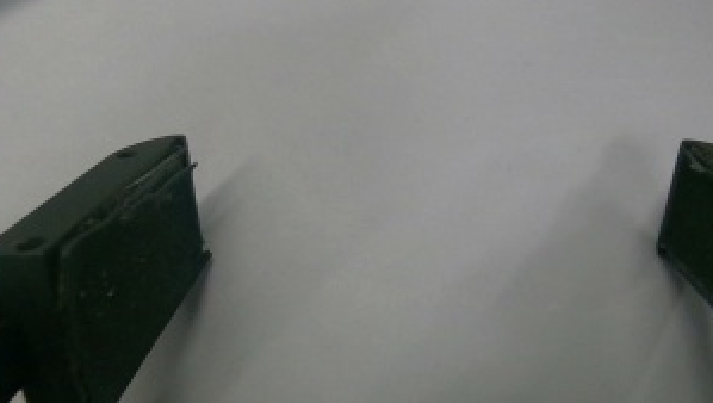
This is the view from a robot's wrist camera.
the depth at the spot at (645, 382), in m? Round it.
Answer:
0.09 m.
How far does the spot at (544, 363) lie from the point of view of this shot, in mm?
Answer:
90 mm.
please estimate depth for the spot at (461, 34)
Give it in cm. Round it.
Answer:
12 cm.
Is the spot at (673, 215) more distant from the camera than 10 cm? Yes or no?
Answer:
No.
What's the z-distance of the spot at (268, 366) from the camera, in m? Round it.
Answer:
0.09 m.
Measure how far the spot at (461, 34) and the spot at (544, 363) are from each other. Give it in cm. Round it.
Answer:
7 cm.
